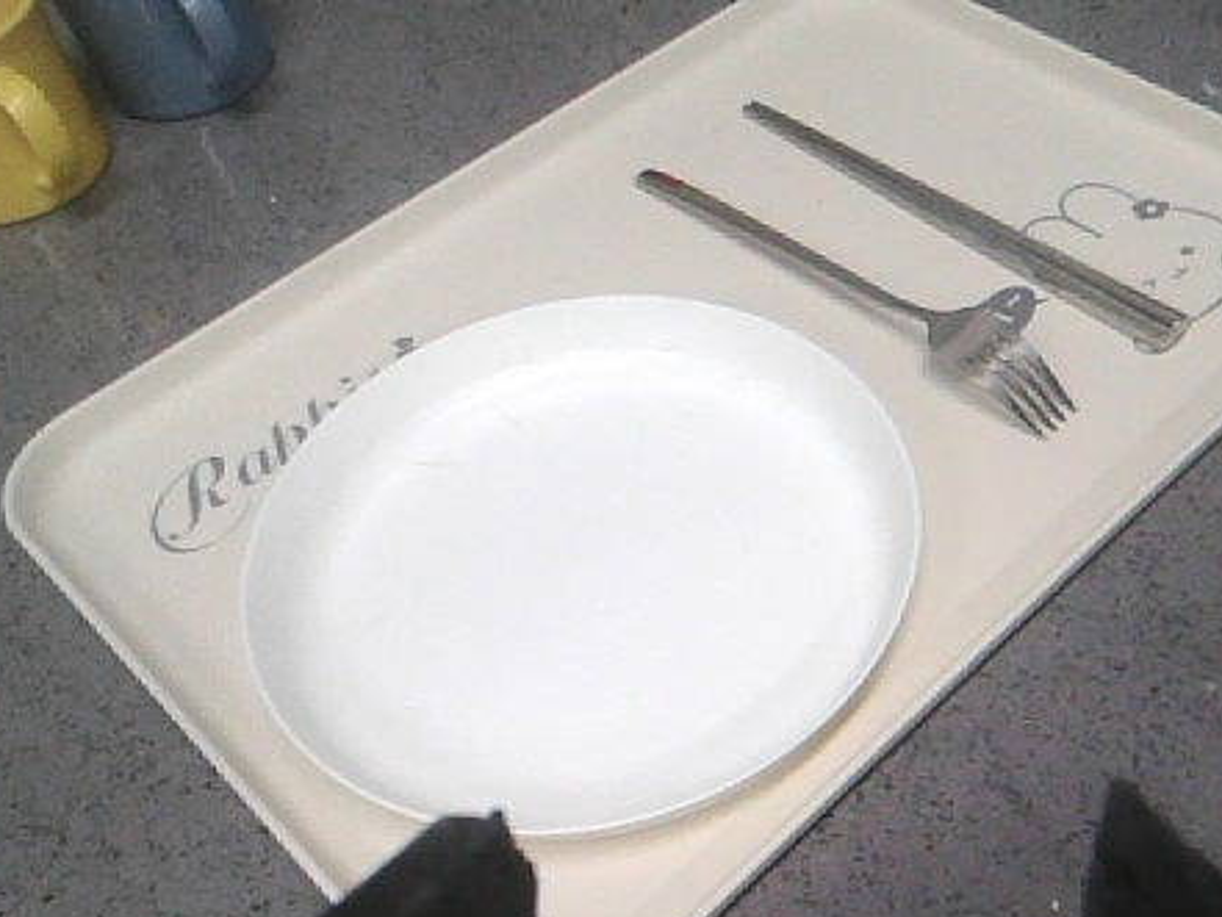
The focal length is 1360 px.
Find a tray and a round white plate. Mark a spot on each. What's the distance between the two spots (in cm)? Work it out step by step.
Tray: pixel (134, 491), depth ≈ 41.5 cm
Round white plate: pixel (591, 555), depth ≈ 38.5 cm
Difference across the image ≈ 14.4 cm
Depth difference = 41.5 - 38.5 = 3.0 cm
Total distance = √(difference across the image² + depth difference²) = √(14.4² + 3.0²) = 14.7 cm
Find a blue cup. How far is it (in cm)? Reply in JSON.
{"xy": [173, 56], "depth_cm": 50.8}
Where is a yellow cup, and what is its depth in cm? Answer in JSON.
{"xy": [12, 139], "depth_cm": 47.1}
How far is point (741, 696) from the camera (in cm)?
35.4
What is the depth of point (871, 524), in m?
0.378
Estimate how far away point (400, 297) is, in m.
0.459
